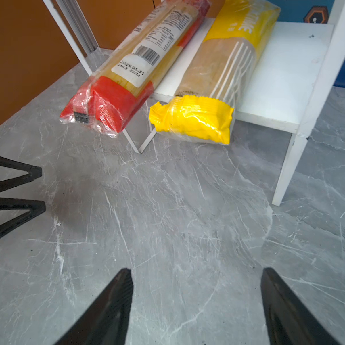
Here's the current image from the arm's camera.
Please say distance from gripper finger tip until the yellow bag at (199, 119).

The yellow bag at (199, 119) is 11.0 cm away.

